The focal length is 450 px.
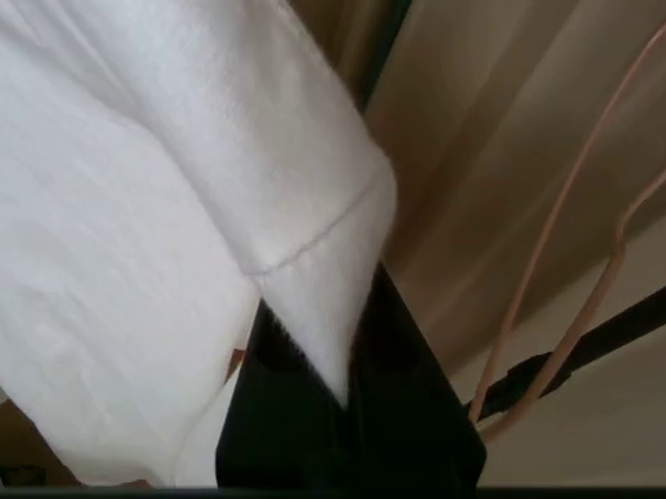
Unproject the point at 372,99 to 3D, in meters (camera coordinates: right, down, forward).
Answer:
(0.058, -0.228, 0.684)

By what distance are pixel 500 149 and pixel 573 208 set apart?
0.371 ft

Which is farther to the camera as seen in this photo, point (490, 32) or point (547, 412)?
point (547, 412)

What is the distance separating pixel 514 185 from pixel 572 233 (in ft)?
0.322

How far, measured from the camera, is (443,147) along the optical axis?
744 millimetres

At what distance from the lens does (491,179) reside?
0.633 metres

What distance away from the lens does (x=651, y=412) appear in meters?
0.622

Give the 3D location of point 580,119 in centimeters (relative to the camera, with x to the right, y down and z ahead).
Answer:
(27.5, -14.5, 52.6)

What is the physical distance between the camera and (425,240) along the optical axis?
31.31 inches

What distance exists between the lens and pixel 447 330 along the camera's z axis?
0.894 m

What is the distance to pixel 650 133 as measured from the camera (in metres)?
0.469

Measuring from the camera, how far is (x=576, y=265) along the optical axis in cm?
58.9

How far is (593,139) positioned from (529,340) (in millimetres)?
320

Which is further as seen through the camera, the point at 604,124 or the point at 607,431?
the point at 607,431

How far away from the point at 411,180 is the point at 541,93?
0.314 meters

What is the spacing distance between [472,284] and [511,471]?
0.408 metres

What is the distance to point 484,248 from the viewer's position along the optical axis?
29.41 inches

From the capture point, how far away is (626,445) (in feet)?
2.190

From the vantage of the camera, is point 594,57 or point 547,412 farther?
point 547,412

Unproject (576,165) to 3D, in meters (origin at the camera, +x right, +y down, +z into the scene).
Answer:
(0.277, -0.096, 0.538)

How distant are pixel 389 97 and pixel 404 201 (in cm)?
23.1
